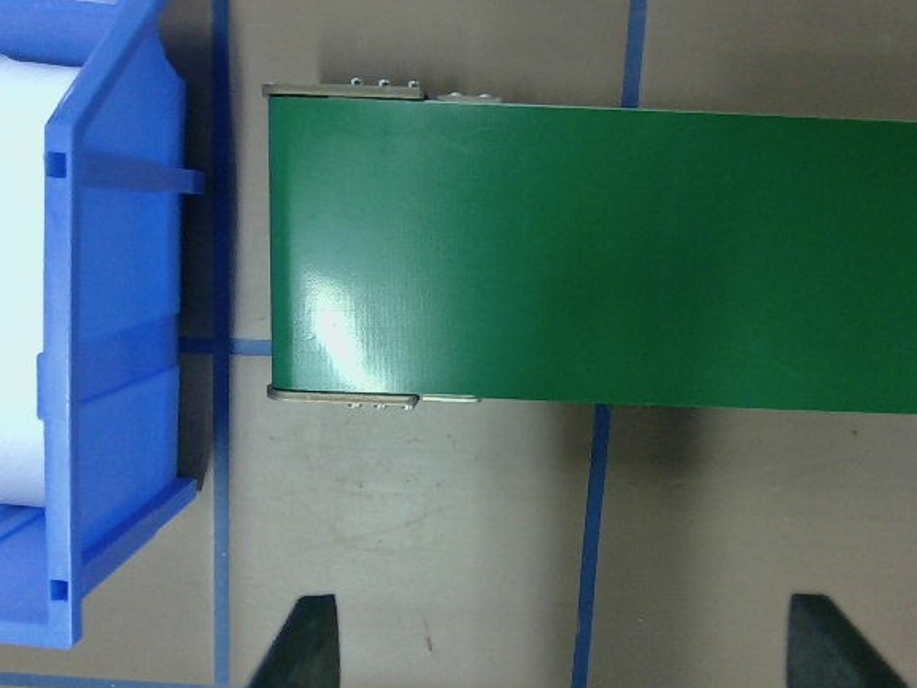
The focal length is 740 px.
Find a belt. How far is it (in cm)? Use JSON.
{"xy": [636, 245], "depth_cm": 37.7}
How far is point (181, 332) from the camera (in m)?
0.46
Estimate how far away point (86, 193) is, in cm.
32.6
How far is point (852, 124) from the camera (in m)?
0.37
